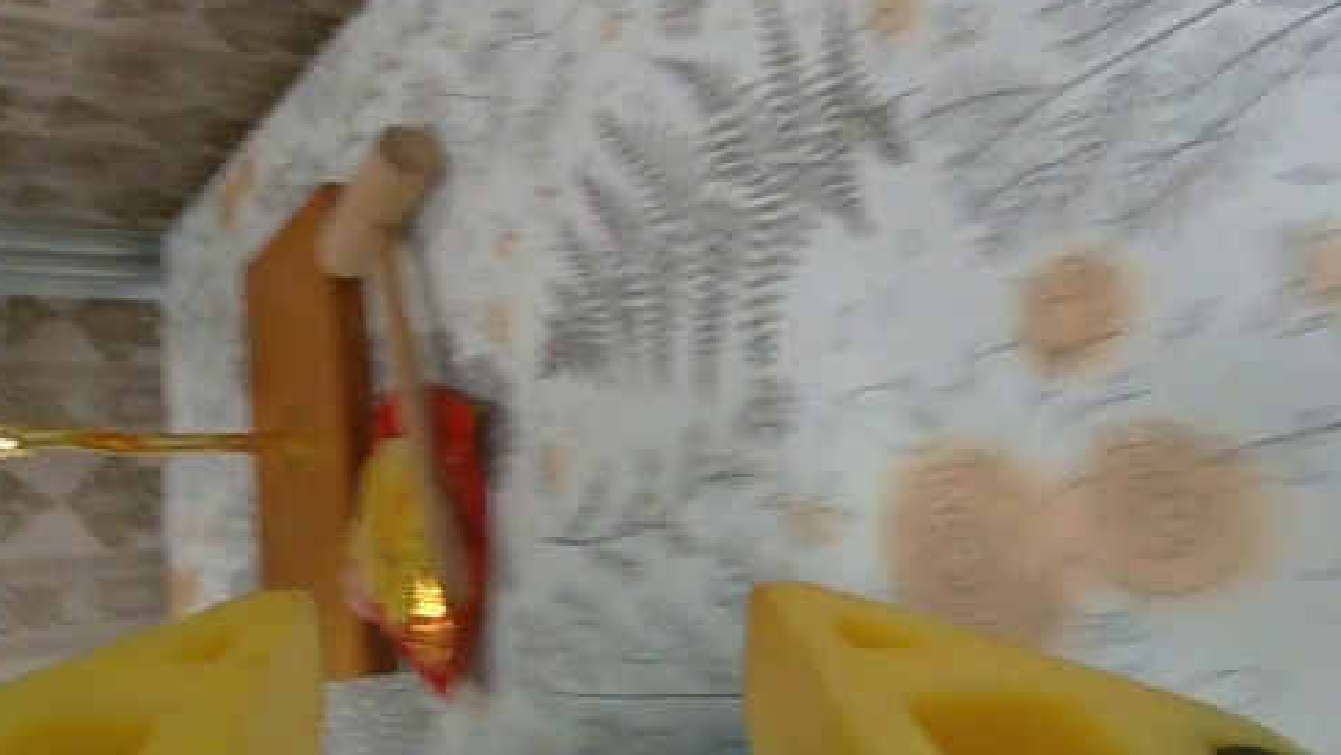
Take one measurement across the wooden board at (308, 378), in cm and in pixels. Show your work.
True size ≈ 20.6 cm
Endpoints: (294, 216), (334, 680)
Size in pixels = √((334 - 294)² + (680 - 216)²) = 466 px
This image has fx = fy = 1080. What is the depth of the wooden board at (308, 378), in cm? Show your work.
Distance = focal length · true size / size in pixels = 1080 · 20.6 / 466 = 47.7 cm
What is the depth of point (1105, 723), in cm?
6.6
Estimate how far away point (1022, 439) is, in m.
0.21
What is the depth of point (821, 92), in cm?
26.4
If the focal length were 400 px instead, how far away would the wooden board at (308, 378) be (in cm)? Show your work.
Distance = focal length · true size / size in pixels = 400 · 20.6 / 466 = 17.7 cm
